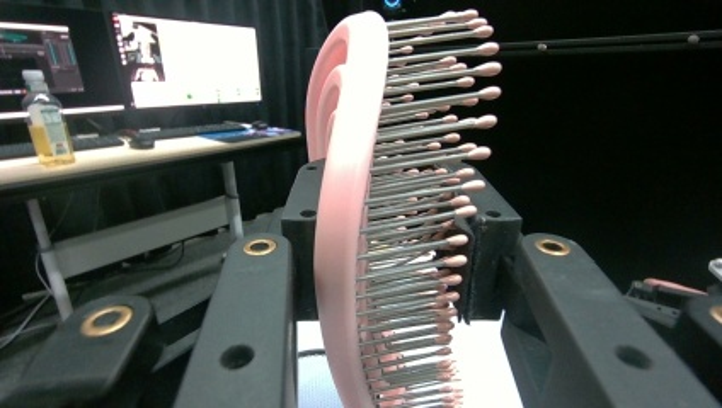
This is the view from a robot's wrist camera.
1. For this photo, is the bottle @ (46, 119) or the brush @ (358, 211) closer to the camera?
The brush.
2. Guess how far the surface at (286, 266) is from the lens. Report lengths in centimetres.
7.2 cm.
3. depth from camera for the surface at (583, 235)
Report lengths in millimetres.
1085 mm.
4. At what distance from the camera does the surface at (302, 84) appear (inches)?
99.2 in.
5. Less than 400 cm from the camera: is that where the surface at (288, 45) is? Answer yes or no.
Yes.
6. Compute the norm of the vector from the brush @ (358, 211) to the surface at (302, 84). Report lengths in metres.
2.608 m.
